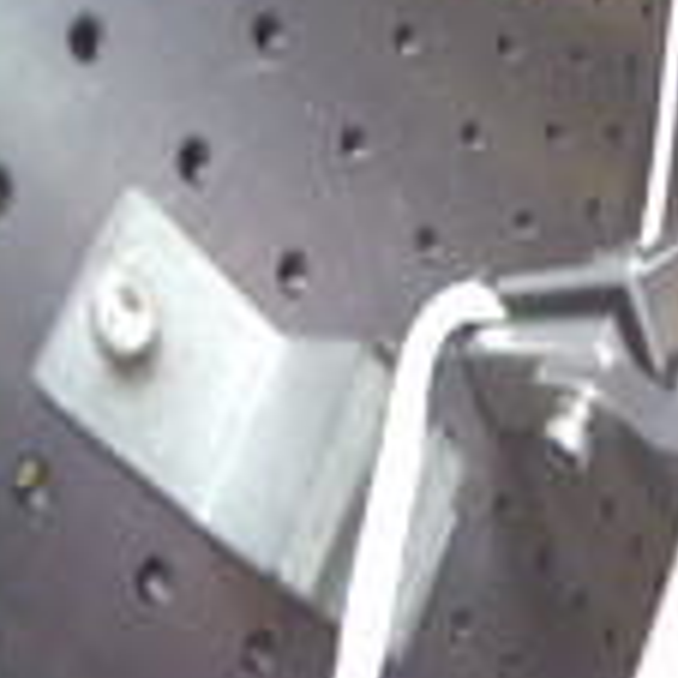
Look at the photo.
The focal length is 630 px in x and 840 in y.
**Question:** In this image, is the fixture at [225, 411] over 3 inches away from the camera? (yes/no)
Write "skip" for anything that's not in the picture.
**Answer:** Yes.

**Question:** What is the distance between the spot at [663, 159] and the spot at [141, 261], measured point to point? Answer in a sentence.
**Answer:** The spot at [141, 261] lies at a distance from the spot at [663, 159] of about 7 inches.

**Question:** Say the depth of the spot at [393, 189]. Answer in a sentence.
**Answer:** Looking through the camera, the spot at [393, 189] is about 5 inches away.

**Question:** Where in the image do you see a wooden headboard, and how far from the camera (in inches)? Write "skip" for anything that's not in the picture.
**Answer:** skip

